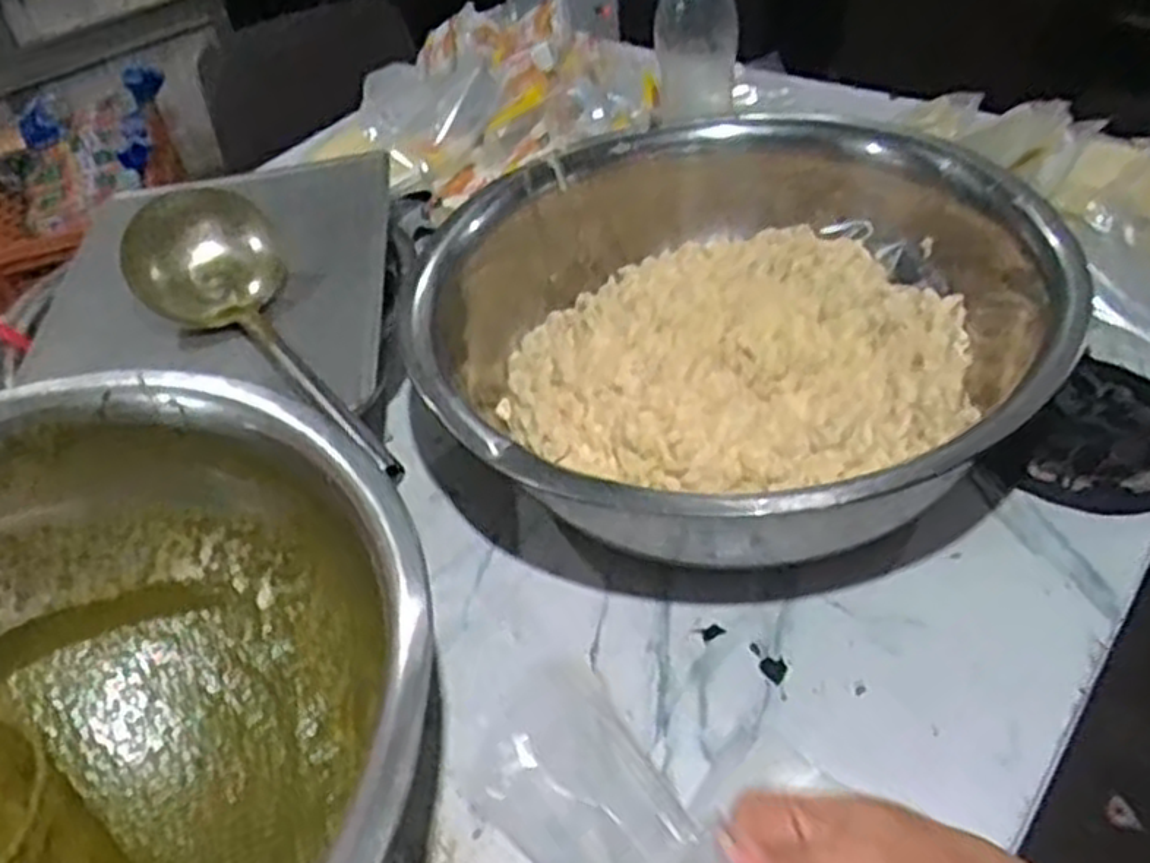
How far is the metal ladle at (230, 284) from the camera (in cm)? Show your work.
Endpoints: (120, 268), (403, 468)
Physical span ≈ 28.9 cm
Span in the image = √((403 − 120)² + (468 − 268)²) = 347 px
Focal length ≈ 1010 px
Depth = focal length × physical span ÷ span in the image = 1010 × 28.9 ÷ 347 = 84.1 cm
